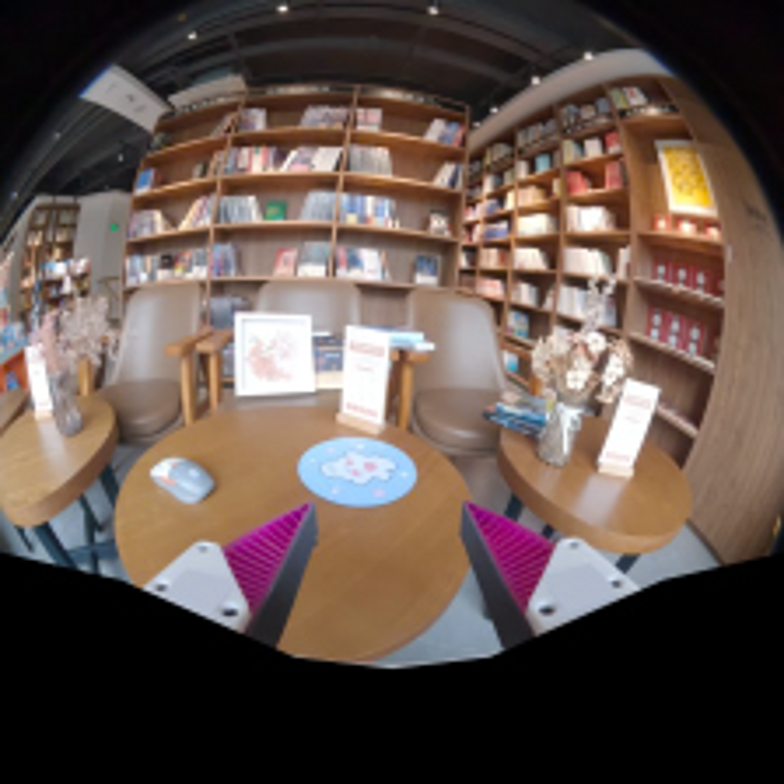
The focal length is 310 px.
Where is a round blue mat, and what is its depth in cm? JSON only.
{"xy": [358, 470], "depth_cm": 51.0}
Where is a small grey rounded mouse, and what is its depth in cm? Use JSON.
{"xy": [183, 477], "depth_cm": 36.7}
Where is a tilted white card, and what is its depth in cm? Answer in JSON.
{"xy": [631, 428], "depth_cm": 50.5}
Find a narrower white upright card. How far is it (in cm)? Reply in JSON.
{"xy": [365, 376], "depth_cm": 62.8}
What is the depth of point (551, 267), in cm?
249.3
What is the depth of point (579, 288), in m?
2.161
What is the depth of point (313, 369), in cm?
106.7
